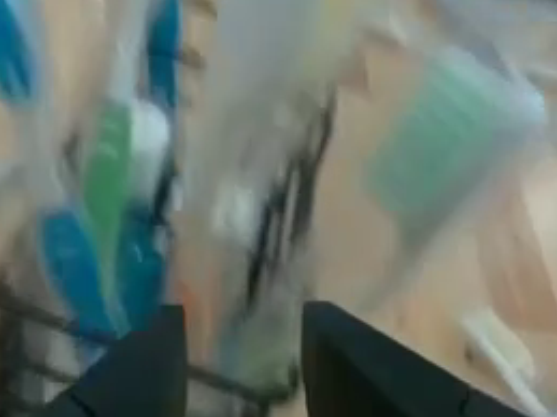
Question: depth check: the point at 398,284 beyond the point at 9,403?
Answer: Yes.

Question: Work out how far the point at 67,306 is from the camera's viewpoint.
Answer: 15.2 cm.

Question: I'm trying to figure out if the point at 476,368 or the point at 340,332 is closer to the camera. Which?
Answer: The point at 340,332.

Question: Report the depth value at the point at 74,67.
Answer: 36.7 cm.

